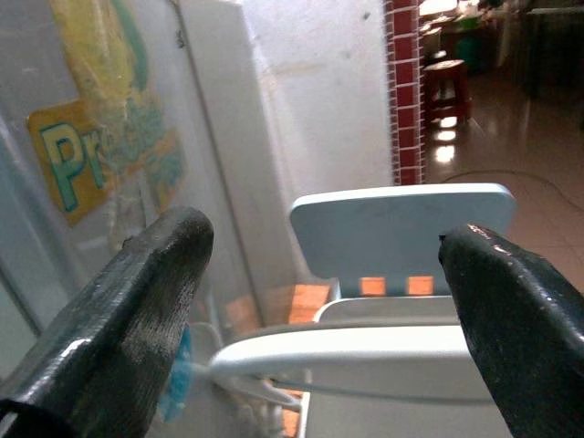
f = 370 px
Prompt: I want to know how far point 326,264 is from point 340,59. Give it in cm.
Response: 47.7cm

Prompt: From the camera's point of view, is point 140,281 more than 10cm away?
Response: no

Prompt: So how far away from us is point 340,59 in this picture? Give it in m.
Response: 0.841m

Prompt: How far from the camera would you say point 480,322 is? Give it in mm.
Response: 81mm

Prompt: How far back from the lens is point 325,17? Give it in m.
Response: 0.816m

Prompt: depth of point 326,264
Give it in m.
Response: 0.678m

